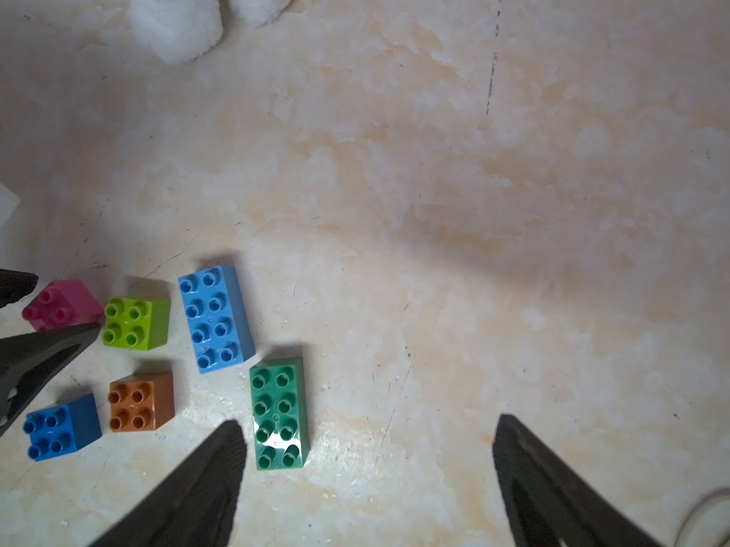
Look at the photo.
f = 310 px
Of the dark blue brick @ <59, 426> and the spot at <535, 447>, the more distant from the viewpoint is the dark blue brick @ <59, 426>.
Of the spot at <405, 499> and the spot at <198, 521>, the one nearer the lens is the spot at <198, 521>.
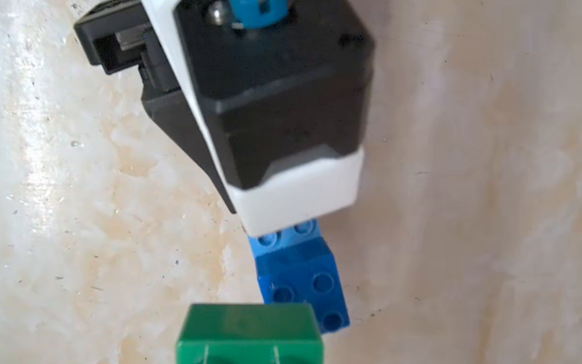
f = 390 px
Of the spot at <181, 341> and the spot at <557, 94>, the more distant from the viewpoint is the spot at <557, 94>.
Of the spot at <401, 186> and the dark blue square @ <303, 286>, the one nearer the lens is the dark blue square @ <303, 286>.
